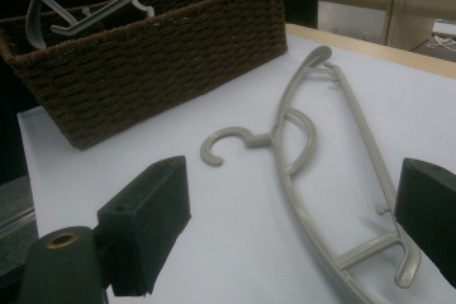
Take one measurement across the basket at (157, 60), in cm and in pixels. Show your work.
Actual size ~ 34.6 cm
Opposite edges: (28, 89), (275, 57)
Size in the image = sqrt((275 - 28)**2 + (89 - 57)**2) = 249 px
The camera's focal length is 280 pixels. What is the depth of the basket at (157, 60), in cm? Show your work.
Distance = focal length * actual size / size in the image = 280 * 34.6 / 249 = 38.9 cm
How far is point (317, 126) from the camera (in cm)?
33.2
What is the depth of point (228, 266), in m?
0.21
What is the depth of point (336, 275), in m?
0.20
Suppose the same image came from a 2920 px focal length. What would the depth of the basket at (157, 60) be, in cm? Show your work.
Distance = focal length * actual size / size in the image = 2920 * 34.6 / 249 = 405.8 cm
